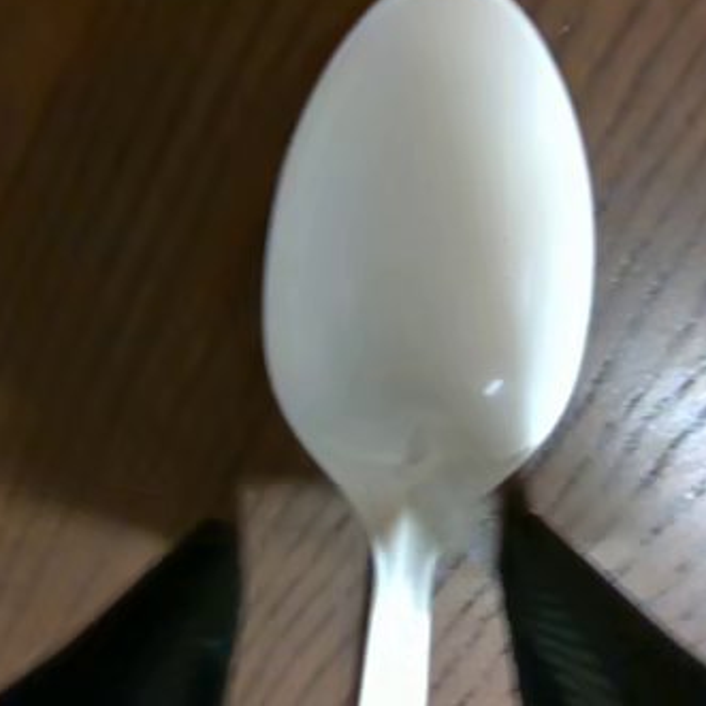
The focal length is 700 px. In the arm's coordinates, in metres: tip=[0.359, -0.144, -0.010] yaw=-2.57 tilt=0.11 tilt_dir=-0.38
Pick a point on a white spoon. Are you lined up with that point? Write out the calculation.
White spoon: at (431, 280)
Spot straight below the gripper: (360, 559)
Gap right in the image ≈ 0.008 m
Gap up in the image ≈ 0.041 m
Image right, in the arm's axes = (cos(yaw), sin(yaw)) = (cos(-2.57), sin(-2.57)) = (-0.841, -0.541)
Image up, in the arm's axes = (-sin(yaw), cos(yaw)) = (0.541, -0.841)
Move = gap right · image right + gap up · image up = 0.008 · (-0.841, -0.541) + 0.041 · (0.541, -0.841) = (0.015, -0.039) m
Goal = tip + move = (0.359, -0.144) + (0.015, -0.039) = (0.374, -0.183) m
Length of the move = √(0.015² + (-0.039)²) = 0.042 m
Lined up (within 0.02 m)? 0.042 ≥ 0.02, so no
